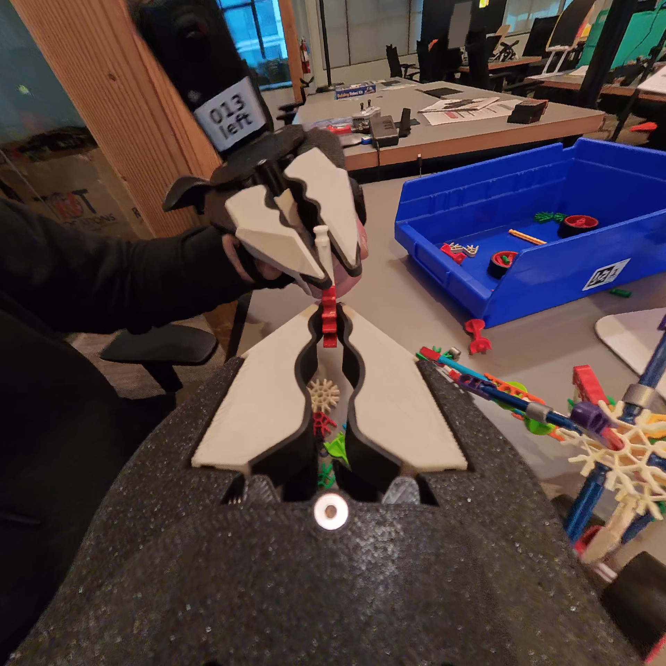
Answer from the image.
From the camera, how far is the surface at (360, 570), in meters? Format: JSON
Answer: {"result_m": 0.04}
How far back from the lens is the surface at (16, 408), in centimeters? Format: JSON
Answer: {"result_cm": 21}
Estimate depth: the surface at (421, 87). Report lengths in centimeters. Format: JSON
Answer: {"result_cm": 139}
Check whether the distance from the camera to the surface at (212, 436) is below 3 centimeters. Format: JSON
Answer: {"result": false}
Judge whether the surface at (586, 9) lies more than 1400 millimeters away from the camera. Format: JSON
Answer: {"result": true}
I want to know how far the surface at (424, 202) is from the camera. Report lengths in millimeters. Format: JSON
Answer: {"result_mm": 396}
